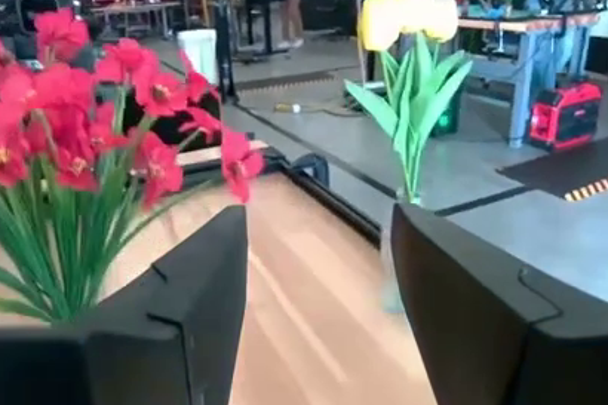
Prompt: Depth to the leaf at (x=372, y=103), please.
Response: ~413 millimeters

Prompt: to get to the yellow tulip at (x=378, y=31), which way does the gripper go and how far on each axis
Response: Right 80 millimeters, then up 6 millimeters, then forward 300 millimeters

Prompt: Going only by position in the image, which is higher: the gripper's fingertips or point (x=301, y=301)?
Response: The gripper's fingertips

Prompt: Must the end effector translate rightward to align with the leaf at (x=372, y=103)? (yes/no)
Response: Yes

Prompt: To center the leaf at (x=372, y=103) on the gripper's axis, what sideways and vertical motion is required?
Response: Right 80 millimeters, then down 54 millimeters

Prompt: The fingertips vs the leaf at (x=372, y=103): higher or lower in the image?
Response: Lower

